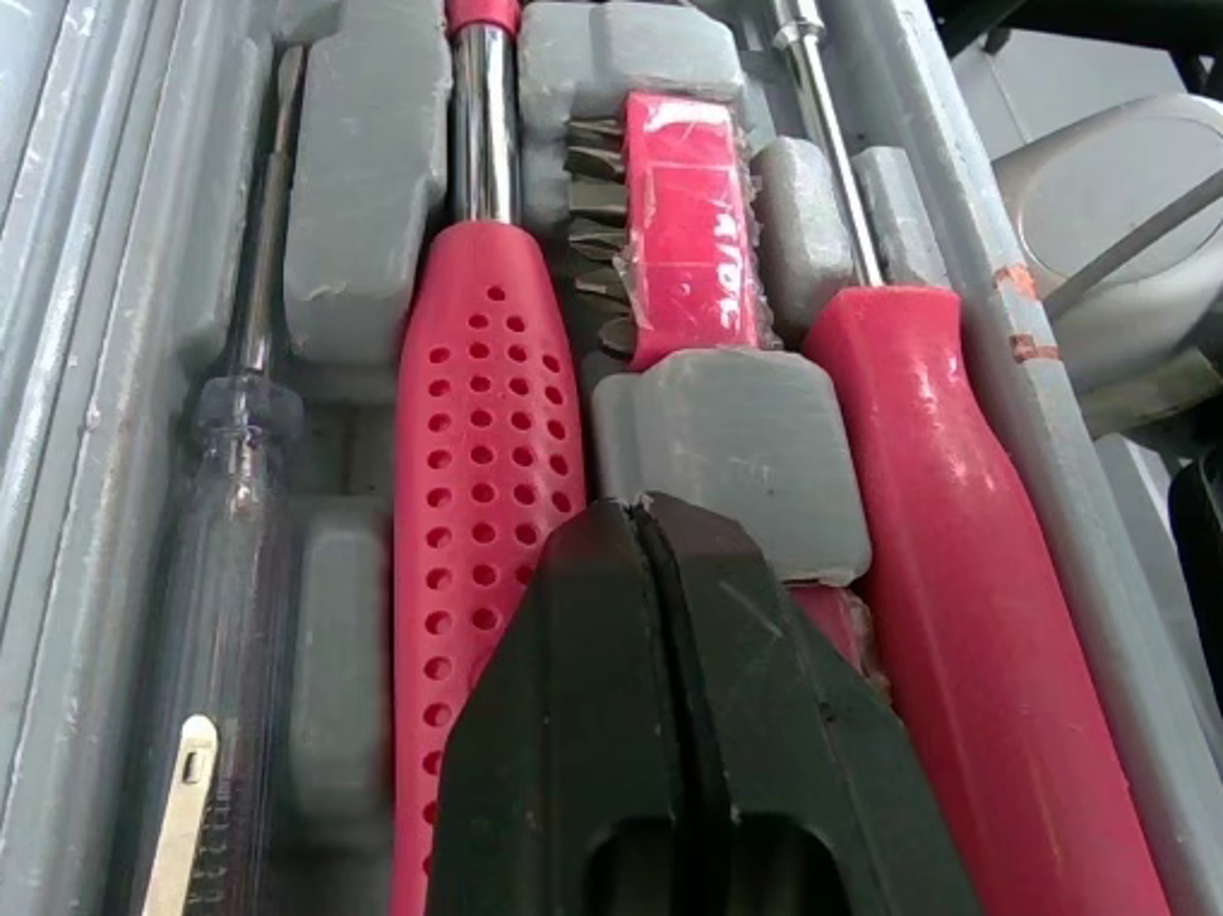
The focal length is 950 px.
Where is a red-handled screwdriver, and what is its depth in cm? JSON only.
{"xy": [962, 590], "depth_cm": 10.6}
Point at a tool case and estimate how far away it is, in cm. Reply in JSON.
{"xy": [87, 104], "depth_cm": 11.8}
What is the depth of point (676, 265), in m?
0.124
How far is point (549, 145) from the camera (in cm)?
13.7
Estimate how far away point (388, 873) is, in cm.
9.0
